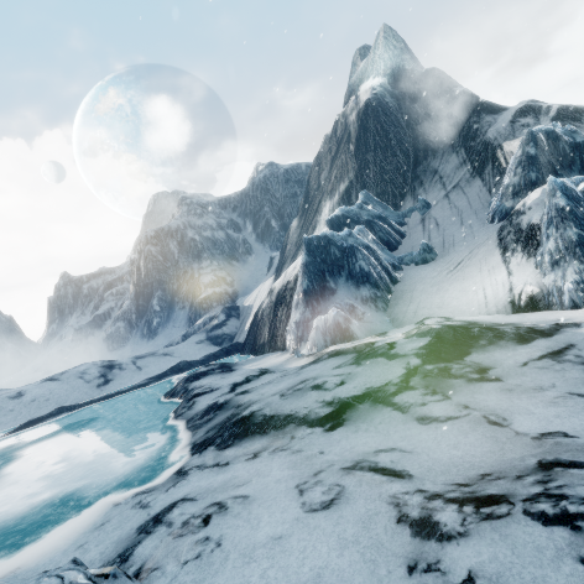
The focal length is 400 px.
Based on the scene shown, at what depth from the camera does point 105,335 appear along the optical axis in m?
65.8

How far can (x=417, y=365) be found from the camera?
12.0 meters

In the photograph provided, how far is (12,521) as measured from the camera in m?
10.9

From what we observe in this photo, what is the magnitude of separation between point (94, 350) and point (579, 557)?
7089 cm

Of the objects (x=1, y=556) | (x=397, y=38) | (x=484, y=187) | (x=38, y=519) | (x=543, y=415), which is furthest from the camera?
(x=397, y=38)

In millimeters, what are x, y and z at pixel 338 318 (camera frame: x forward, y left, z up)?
(22785, -2553, -1544)

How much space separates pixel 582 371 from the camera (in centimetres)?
977

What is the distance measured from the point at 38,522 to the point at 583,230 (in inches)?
939

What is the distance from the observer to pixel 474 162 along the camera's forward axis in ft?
119

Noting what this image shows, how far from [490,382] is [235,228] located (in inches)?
2813

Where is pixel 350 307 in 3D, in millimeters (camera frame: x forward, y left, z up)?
(24157, -3439, -963)

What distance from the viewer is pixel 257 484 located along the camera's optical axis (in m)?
7.98

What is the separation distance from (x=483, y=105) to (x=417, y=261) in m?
21.6

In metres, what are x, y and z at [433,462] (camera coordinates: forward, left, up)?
(7.21, -2.49, -3.04)

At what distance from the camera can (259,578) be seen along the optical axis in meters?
5.14

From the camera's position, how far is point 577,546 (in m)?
4.20

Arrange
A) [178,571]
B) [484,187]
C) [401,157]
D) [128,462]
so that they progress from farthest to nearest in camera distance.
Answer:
[401,157] → [484,187] → [128,462] → [178,571]

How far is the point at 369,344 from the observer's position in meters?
16.6

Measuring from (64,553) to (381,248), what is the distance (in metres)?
28.2

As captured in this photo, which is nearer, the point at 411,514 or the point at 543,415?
the point at 411,514

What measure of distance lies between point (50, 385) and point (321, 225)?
29854mm

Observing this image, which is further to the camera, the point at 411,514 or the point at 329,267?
the point at 329,267

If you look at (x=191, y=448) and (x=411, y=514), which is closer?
(x=411, y=514)
